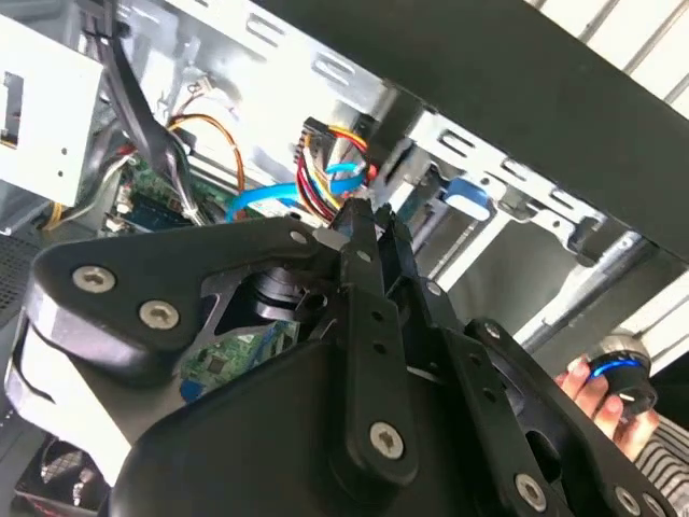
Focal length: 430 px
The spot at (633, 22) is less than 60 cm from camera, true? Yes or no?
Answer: yes
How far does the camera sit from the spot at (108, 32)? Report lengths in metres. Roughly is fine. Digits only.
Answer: 0.16
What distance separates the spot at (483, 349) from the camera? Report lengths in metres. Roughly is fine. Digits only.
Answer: 0.10
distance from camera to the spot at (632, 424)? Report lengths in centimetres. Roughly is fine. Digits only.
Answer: 41
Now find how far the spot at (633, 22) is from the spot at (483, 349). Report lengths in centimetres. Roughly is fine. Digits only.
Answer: 29
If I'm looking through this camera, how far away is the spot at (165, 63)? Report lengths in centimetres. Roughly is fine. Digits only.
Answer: 23
